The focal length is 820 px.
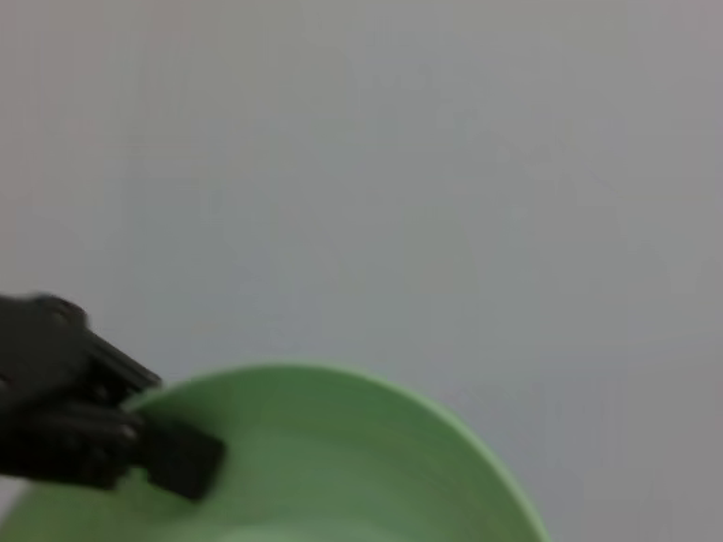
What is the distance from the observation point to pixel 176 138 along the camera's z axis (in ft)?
2.110

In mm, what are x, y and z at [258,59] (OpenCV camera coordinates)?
(-78, -160, 627)

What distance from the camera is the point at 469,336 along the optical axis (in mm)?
495

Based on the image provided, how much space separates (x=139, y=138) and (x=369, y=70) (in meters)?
0.201

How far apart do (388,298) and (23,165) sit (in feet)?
1.167

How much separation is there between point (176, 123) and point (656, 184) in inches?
14.36

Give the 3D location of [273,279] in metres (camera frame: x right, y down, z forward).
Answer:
(-0.060, 0.006, 0.562)

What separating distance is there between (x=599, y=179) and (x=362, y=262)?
0.157 metres

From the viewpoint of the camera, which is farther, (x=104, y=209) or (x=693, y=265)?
(x=104, y=209)

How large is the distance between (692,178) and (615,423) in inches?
5.65

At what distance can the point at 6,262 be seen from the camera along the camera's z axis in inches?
25.86

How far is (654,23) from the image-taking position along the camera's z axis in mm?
488

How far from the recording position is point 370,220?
21.44 inches

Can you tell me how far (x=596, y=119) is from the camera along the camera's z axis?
19.44 inches

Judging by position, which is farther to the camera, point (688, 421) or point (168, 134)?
point (168, 134)

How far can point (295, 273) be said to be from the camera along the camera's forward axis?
0.556m

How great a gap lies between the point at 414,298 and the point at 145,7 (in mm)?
364

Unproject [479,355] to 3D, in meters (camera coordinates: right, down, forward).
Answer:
(0.070, 0.050, 0.489)

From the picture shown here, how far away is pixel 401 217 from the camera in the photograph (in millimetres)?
535

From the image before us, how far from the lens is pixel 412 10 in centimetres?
57.3
